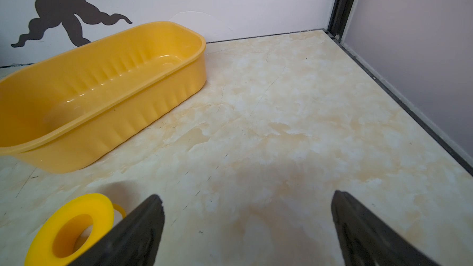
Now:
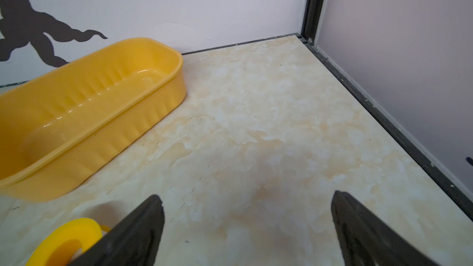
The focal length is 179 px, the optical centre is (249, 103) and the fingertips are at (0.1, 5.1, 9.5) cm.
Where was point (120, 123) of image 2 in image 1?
[139, 102]
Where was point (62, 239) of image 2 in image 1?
[73, 212]
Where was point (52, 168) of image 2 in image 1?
[70, 139]
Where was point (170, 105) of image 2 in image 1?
[189, 90]
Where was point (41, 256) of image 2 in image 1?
[53, 227]
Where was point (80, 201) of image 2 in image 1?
[95, 177]
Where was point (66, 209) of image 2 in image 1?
[81, 183]
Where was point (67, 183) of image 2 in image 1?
[84, 157]
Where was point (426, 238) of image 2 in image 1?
out of view
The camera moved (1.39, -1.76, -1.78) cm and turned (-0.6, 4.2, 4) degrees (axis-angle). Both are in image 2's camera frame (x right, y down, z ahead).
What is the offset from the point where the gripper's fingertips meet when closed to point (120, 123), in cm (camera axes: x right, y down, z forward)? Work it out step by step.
In image 1: (139, 102)
Lens distortion: small
Corrected for the turn = (139, 102) rotated by (0.6, -4.2, -4) degrees = (120, 109)
Shift in y = 109 - 123 = -14 px
Pixels from centre = 109 - 103 = 6 px
Depth = (focal length · move down - pixels from centre · move ahead) / shift = (179 · (-1.76) - 6 · (-1.78)) / (-14) = (-315.04 - (-10.68)) / (-14) = -304.36 / (-14) = 21.7 cm
Right of the camera = (x - centre x) · depth / focal length = (120 - 249) · 21.7 / 179 = -15.6 cm
Down from the camera = (y - centre y) · depth / focal length = (123 - 103) · 21.7 / 179 = 2.4 cm
Offset = (right, down, depth) - fingertips = (-15.6, 2.4, 21.7) - (0.1, 5.1, 9.5) = (-15.7, -2.7, 12.2) cm
If I closed now, would that point be between the fingertips? no
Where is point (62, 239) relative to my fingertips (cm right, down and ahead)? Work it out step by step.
In image 1: (73, 212)
Lens distortion: small
Corrected for the turn = (73, 212) rotated by (0.6, -4.2, -4) degrees = (55, 231)
Shift in y = 231 - 239 = -8 px, too small to triangulate
Estimated depth ≈ 16.2 cm
Right of the camera ≈ -17.0 cm
Down from the camera ≈ 11.6 cm
Offset = (right, down, depth) - fingertips = (-17.0, 11.6, 16.2) - (0.1, 5.1, 9.5) = (-17.1, 6.5, 6.7) cm
If I closed now, would that point be between the fingertips? no
